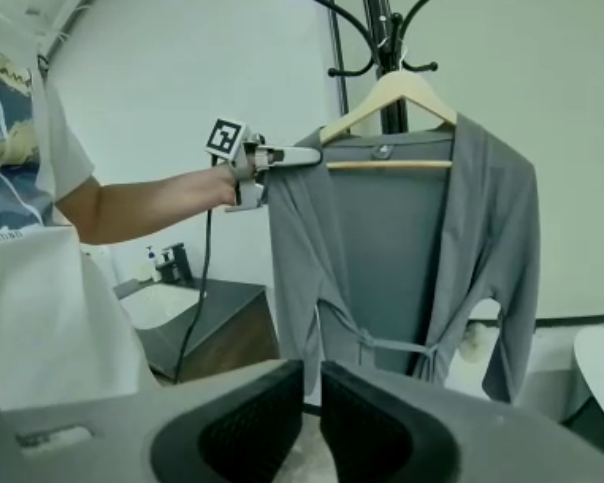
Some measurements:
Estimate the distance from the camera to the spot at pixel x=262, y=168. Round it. 39 centimeters
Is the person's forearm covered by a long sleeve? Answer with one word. No
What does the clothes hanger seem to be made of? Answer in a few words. Light-coloured wood
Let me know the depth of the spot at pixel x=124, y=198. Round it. 36 centimeters
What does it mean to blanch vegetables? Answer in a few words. Boil briefly, then cool in ice water
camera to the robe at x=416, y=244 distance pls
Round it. 41 centimeters
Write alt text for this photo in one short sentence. A person uses a hand-held gripper to hold the shoulder of a grey robe hanging from a black coat stand.
